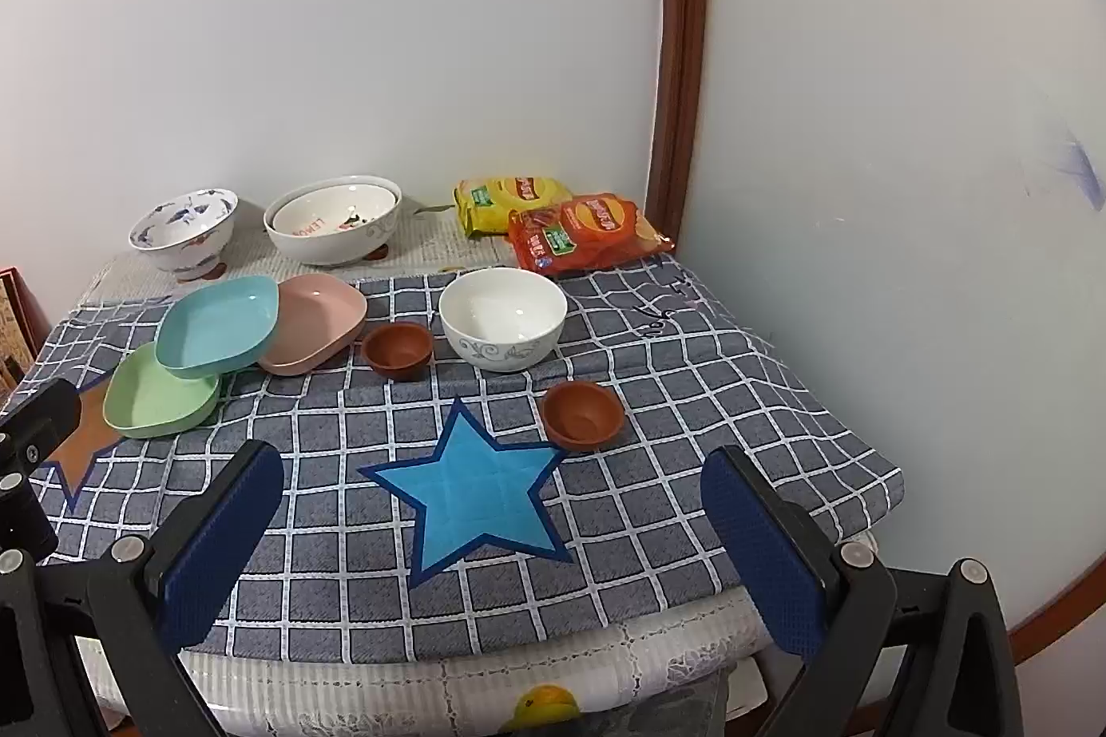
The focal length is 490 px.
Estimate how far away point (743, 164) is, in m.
0.63
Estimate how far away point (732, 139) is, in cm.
63.7
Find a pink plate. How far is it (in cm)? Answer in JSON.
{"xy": [321, 311], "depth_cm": 54.7}
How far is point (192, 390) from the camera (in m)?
0.44
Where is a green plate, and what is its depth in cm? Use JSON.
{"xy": [148, 401], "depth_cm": 42.6}
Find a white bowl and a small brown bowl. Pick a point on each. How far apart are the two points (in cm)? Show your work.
White bowl: at (503, 318), depth: about 51.4 cm
Small brown bowl: at (583, 415), depth: about 41.9 cm
Gap across the image: about 10.7 cm
Depth gap = 51.4 - 41.9 = 9.5 cm
Straight-line distance = sqrt(gap across the image^2 + depth gap^2) = sqrt(10.7^2 + 9.5^2) = 14.3 cm
